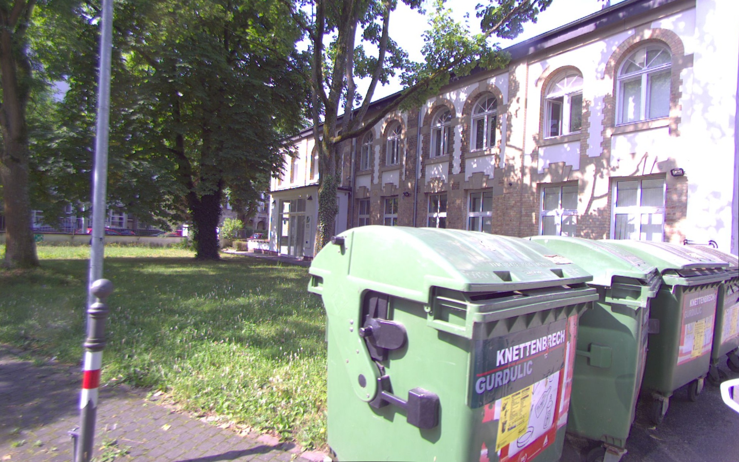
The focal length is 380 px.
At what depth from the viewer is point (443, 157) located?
16938 millimetres

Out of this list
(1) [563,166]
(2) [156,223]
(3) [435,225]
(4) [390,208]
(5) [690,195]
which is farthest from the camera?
(4) [390,208]

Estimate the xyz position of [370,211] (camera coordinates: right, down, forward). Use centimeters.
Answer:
(-8, -115, 2080)

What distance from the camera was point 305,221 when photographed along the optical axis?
21598 mm

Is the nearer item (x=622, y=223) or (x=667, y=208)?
(x=667, y=208)

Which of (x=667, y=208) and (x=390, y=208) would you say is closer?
(x=667, y=208)

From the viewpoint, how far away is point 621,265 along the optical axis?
2.45 m

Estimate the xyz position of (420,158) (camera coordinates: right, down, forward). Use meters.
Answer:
(2.15, -3.24, 17.03)

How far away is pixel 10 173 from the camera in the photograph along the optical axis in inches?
492

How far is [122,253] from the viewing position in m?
23.7

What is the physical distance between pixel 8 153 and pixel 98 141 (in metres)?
3.97

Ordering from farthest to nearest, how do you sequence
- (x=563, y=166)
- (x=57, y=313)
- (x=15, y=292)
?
(x=563, y=166) → (x=15, y=292) → (x=57, y=313)

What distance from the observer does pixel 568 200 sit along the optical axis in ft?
40.5

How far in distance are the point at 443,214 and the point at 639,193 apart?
8.86 meters

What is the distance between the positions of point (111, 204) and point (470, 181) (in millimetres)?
12966

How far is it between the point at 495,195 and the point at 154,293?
453 inches

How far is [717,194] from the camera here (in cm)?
911

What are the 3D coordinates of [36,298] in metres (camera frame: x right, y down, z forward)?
(-6.37, 1.17, 7.18)

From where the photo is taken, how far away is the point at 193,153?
53.1 feet

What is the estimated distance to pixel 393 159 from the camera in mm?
19010

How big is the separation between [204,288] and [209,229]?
25.2ft

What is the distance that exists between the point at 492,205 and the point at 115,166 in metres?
13.6

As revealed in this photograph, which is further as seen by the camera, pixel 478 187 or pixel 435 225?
pixel 435 225
